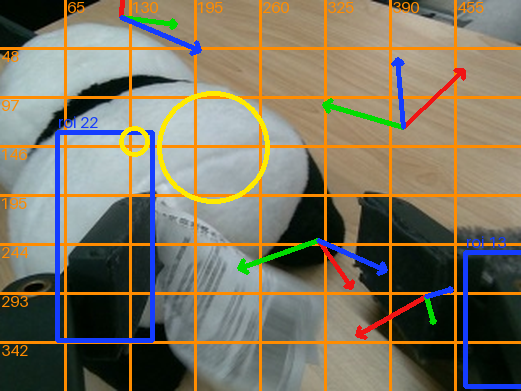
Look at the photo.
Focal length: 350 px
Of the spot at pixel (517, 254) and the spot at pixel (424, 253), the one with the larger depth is the spot at pixel (517, 254).
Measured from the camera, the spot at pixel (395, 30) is 14.8 in away.
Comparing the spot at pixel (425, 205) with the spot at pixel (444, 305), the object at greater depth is the spot at pixel (425, 205).
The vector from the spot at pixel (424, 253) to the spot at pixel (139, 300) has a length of 2.5 in.
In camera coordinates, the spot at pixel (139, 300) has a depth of 3.2 in.
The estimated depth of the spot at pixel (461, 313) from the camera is 2.8 in.
